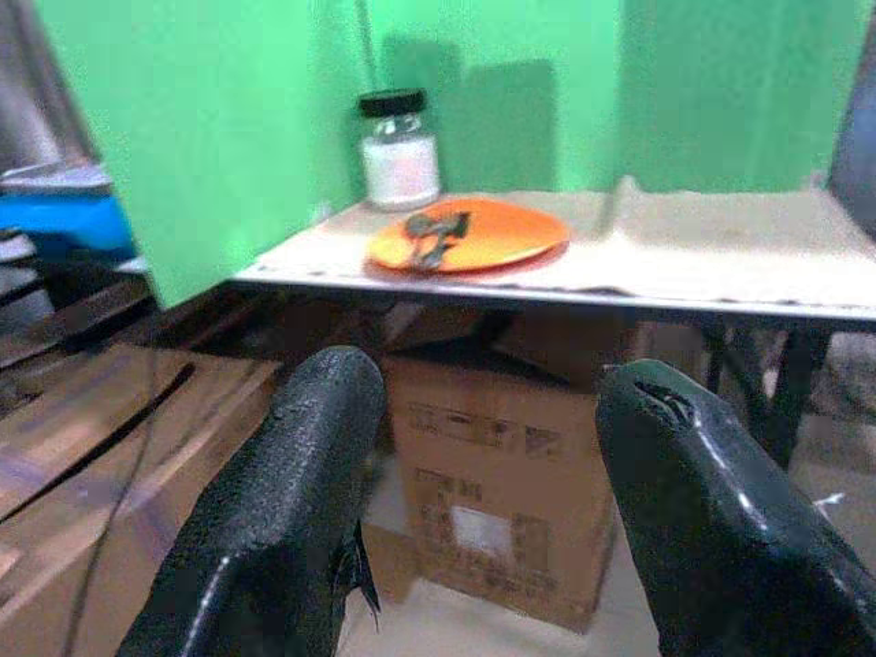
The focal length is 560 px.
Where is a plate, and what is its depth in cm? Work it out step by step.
Position in the image: (470, 236)
Opposite edges: (370, 240), (568, 229)
Span in pixels = sqrt((568 - 370)**2 + (240 - 229)**2) = 198 px
Physical span ~ 22.2 cm
Depth = focal length * physical span / span in pixels = 560 * 22.2 / 198 = 62.8 cm
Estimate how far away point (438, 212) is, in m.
0.714
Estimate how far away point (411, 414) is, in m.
0.795
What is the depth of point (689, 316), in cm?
46.3
